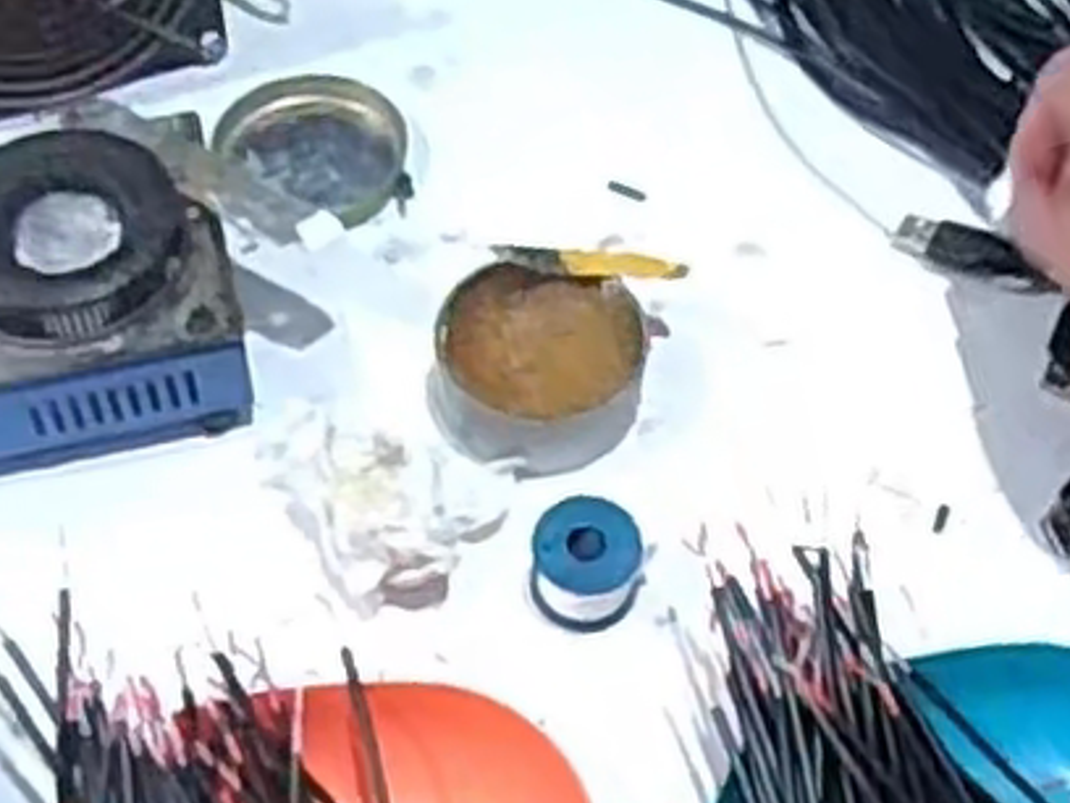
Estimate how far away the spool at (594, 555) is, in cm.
48.0
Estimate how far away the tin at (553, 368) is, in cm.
52.1
